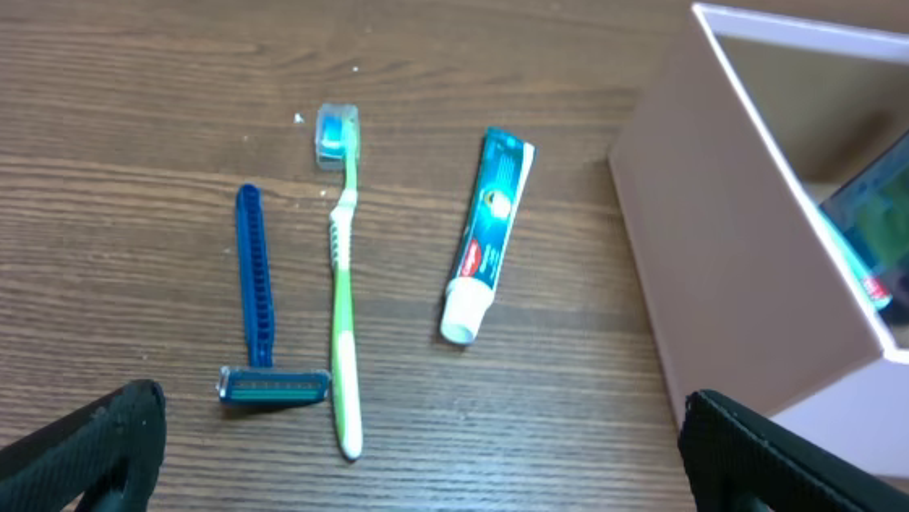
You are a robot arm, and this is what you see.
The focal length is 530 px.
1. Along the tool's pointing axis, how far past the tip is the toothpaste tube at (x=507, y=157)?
Around 216mm to go.
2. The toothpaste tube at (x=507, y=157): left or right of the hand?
Going by the photo, right.
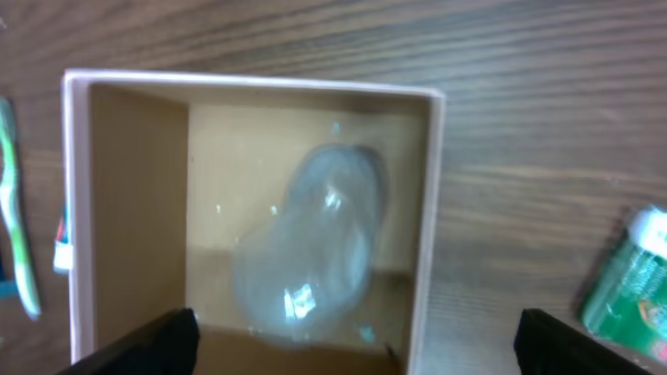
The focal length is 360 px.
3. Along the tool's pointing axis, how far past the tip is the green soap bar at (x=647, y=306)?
Around 105mm to go.
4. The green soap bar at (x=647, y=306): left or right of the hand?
Going by the photo, right.
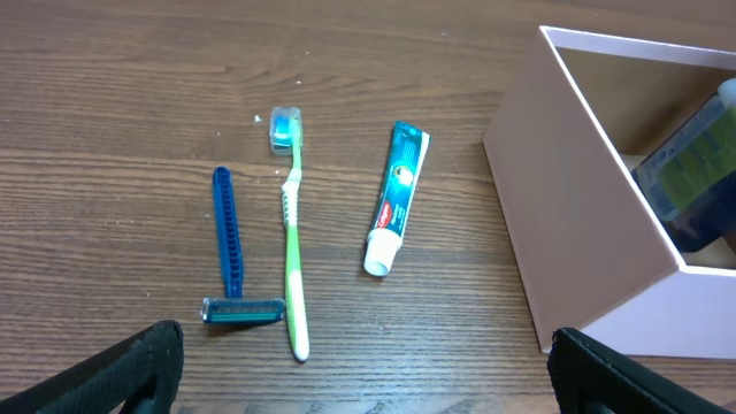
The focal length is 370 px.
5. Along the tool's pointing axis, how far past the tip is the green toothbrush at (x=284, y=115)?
Around 219mm to go.
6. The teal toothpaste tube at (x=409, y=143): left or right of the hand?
Going by the photo, right.
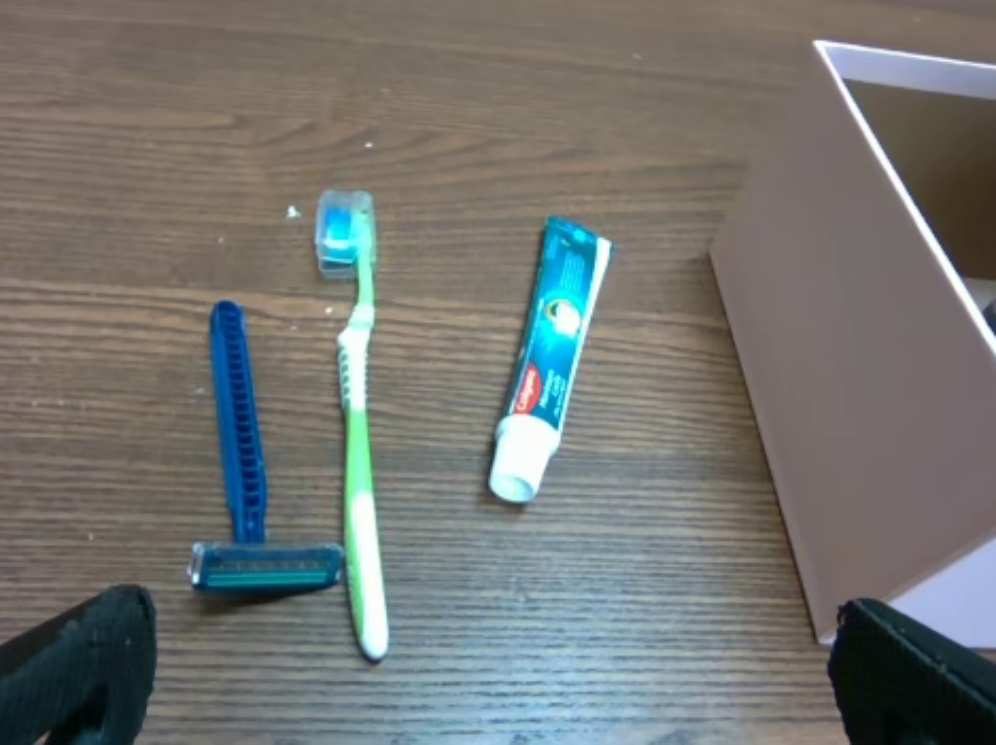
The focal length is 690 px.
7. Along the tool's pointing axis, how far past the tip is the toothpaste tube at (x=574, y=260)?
Around 214mm to go.
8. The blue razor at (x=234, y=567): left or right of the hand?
Going by the photo, left.
